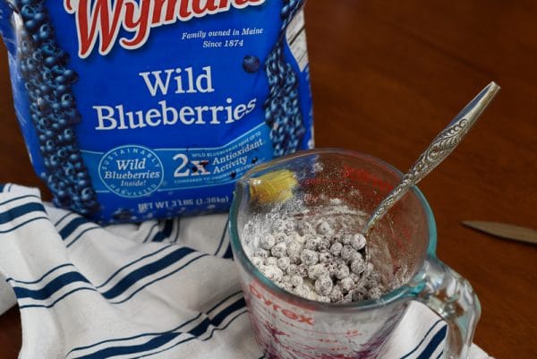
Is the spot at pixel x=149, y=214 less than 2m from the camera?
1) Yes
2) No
1
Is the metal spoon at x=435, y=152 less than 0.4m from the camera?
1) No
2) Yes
1
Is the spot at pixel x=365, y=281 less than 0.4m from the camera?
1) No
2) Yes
1
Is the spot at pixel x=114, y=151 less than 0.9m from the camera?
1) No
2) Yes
2
